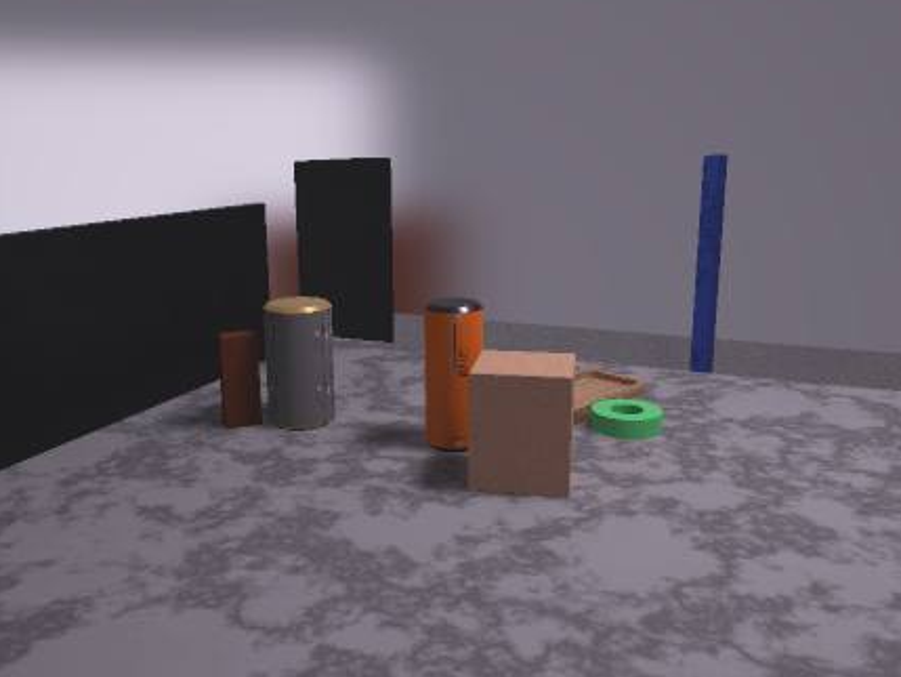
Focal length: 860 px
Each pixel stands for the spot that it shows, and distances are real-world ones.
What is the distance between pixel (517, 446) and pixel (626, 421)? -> 173 millimeters
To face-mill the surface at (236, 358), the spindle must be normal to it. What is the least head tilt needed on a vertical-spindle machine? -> 90 degrees
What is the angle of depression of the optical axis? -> 13 degrees
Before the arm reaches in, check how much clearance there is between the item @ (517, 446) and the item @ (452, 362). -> 17 millimeters
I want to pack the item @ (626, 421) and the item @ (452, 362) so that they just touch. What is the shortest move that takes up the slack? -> 114 millimeters
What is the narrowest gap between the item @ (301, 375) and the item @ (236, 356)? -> 7 millimeters
